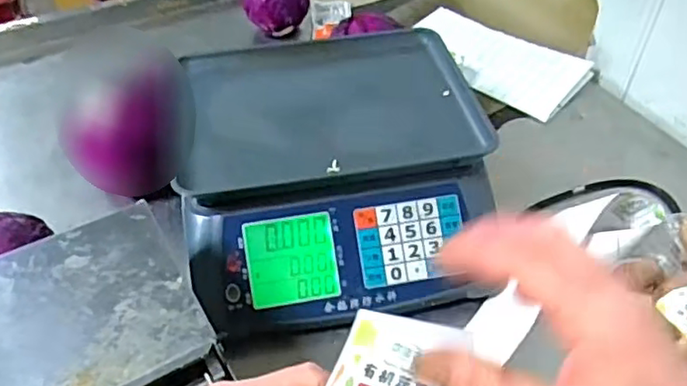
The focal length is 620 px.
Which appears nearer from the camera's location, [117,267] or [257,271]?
[117,267]

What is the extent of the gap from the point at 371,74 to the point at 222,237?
0.27 metres

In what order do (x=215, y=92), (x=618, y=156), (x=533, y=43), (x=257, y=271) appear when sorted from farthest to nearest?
(x=533, y=43) > (x=618, y=156) > (x=215, y=92) > (x=257, y=271)

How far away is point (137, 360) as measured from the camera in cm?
43.3

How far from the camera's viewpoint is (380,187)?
63.0 centimetres

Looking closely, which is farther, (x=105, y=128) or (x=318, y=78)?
(x=318, y=78)

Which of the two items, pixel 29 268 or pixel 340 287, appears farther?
pixel 340 287

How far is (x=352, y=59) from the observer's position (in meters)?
0.75

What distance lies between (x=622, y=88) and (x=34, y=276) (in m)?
0.79

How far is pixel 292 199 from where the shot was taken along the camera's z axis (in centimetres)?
62.6

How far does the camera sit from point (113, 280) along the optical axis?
47.8 centimetres

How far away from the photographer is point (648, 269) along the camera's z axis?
617 mm

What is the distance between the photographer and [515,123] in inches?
33.34

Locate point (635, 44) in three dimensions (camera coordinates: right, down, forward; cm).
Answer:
(39.7, -20.2, 84.3)

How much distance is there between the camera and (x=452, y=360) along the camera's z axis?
0.787 feet

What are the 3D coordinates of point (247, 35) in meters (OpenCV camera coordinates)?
(-0.165, -0.272, 1.064)

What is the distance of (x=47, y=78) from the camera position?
934mm

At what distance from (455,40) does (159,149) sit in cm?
51.2

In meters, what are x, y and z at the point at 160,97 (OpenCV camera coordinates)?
(-0.204, -0.106, 0.688)

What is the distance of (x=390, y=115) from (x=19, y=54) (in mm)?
640

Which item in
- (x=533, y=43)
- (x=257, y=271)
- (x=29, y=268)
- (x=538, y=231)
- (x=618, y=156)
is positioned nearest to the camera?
(x=538, y=231)

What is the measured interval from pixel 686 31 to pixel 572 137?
0.19 metres

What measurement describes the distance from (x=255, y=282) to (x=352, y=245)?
10.3cm
